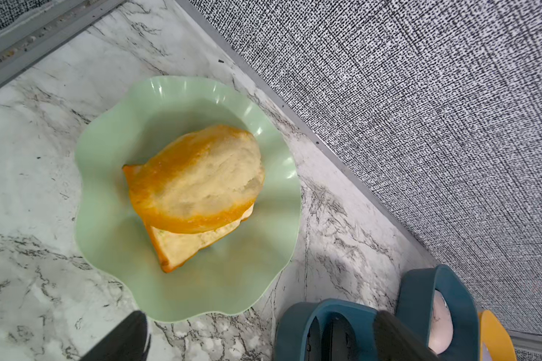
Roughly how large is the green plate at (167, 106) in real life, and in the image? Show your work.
Physical size ≈ 21.1 cm
Opposite edges: (187, 77), (188, 317)
Apparent size = √((188 - 187)² + (317 - 77)²) = 240 px
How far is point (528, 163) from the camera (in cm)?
35.5
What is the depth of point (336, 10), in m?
0.318
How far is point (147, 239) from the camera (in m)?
0.241
